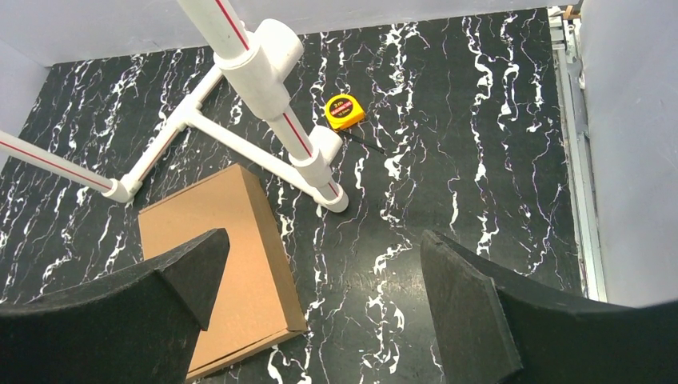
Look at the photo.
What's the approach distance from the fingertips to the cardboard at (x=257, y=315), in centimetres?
8 cm
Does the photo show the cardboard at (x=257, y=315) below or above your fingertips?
Below
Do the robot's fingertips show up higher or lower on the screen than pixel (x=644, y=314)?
Higher
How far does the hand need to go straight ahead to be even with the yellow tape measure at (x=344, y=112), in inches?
15 in
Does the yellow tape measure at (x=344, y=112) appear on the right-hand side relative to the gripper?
Yes
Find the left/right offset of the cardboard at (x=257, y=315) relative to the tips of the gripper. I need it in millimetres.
95 mm to the left
